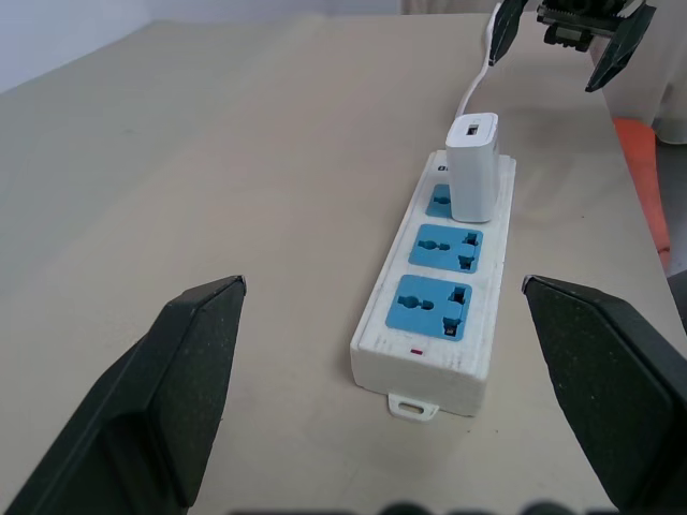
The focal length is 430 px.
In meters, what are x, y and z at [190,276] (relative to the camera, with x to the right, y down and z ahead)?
(-0.097, 0.011, 0.269)

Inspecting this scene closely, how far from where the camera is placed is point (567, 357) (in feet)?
0.28

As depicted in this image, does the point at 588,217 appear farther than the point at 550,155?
No

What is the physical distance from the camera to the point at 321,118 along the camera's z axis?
1.369 ft

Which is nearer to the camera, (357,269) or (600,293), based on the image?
(600,293)

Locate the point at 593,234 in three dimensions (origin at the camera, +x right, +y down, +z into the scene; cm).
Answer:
(15.3, -1.5, 25.5)

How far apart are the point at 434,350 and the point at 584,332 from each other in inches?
3.69

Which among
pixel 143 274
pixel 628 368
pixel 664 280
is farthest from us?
pixel 143 274

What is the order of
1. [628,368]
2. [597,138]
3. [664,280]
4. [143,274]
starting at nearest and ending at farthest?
[628,368] < [664,280] < [143,274] < [597,138]

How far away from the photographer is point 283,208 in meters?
0.31

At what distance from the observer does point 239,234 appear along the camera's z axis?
294 millimetres

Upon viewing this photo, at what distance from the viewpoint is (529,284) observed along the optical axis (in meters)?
0.10

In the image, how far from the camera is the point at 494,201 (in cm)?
22.1

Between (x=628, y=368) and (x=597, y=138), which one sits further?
(x=597, y=138)

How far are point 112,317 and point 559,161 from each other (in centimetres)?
32.7

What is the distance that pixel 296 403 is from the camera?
0.20 meters

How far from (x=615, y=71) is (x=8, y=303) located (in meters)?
0.42

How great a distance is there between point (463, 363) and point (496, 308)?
0.03 meters

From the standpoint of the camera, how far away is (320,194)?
31.8cm

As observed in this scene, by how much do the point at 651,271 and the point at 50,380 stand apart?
330mm

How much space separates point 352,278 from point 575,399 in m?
0.18

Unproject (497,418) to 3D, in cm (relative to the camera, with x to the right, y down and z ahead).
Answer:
(6.6, 6.9, 18.0)

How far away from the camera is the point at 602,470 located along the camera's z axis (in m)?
0.07
